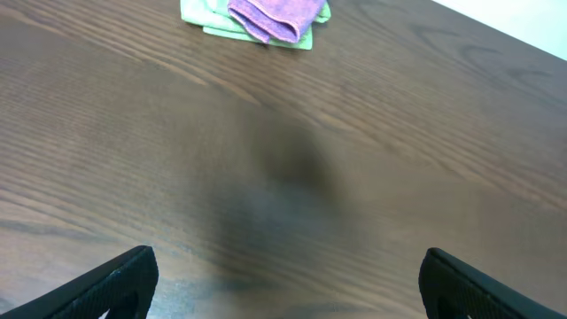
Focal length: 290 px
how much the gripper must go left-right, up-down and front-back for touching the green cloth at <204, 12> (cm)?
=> Left 9.4 cm, up 8.0 cm, forward 30.2 cm
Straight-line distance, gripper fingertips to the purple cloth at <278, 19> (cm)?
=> Roughly 28.6 cm
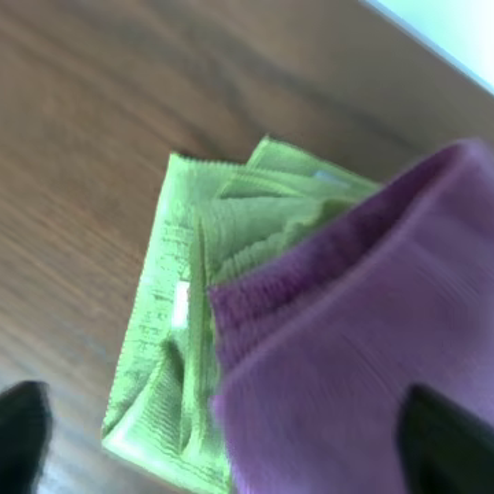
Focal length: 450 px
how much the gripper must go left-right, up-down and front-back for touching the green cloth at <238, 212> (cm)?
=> Right 0.9 cm, up 0.2 cm, forward 10.8 cm
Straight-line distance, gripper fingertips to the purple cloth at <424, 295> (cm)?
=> Roughly 9.8 cm
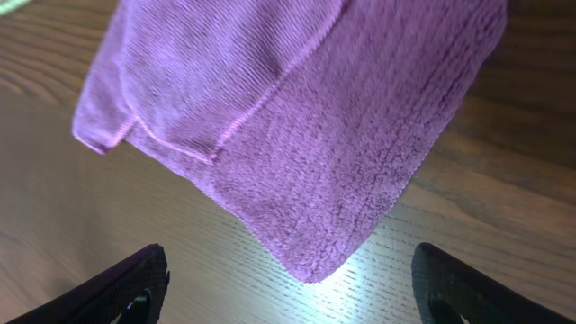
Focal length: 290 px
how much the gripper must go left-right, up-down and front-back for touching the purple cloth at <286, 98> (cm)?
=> Right 0.0 cm, up 3.4 cm, forward 9.6 cm
